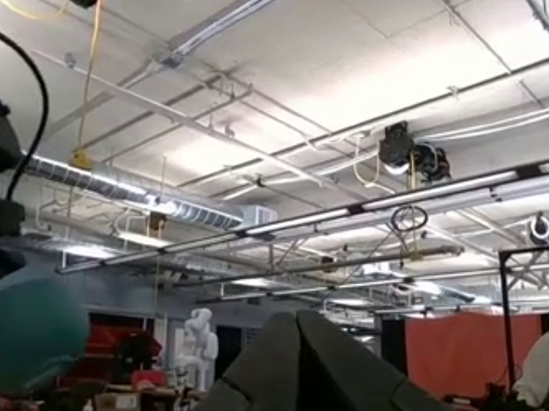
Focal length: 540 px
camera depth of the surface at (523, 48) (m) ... 3.09
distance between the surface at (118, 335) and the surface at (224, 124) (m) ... 2.03
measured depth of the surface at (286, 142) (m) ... 4.06
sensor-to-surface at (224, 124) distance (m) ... 3.82
